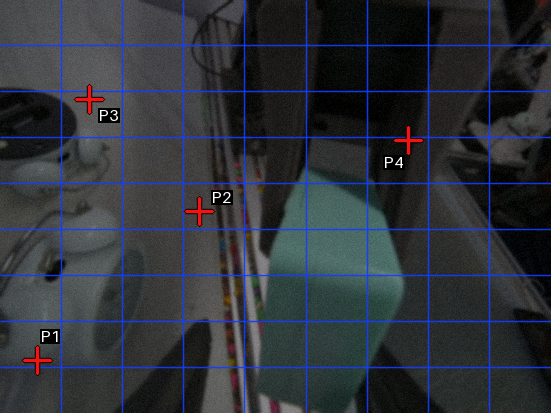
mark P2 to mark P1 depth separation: 17 centimeters
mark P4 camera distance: 7 centimeters
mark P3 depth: 32 centimeters
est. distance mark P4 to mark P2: 26 centimeters
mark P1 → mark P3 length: 31 centimeters
